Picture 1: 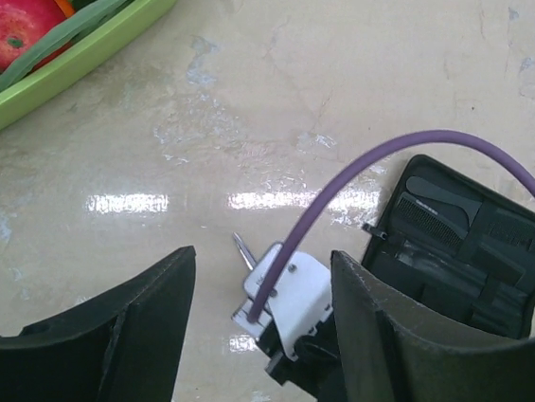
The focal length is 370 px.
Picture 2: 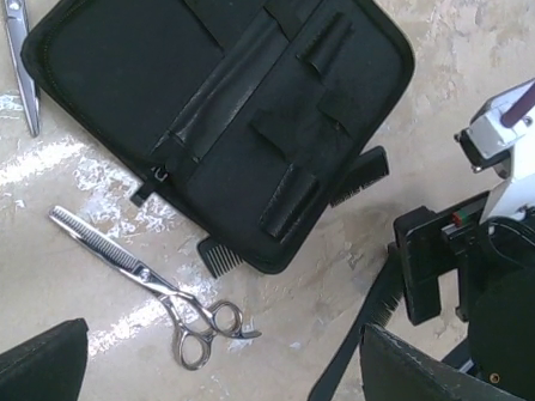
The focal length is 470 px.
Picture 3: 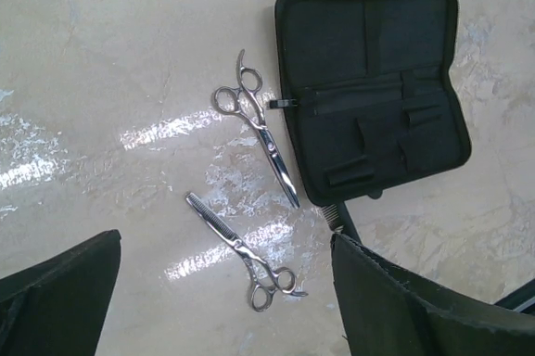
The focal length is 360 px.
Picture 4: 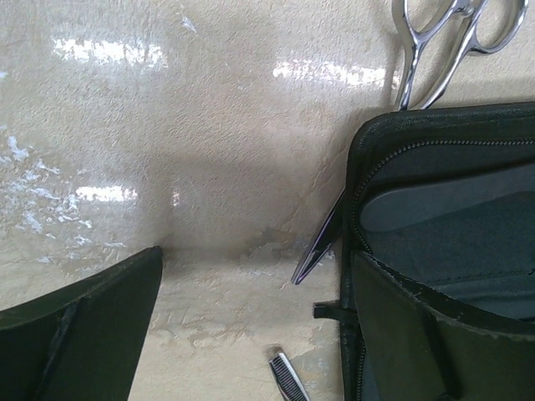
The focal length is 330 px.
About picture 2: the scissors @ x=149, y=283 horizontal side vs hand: left
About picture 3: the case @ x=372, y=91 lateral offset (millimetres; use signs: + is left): -151
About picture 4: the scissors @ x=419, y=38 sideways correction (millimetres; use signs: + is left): -66
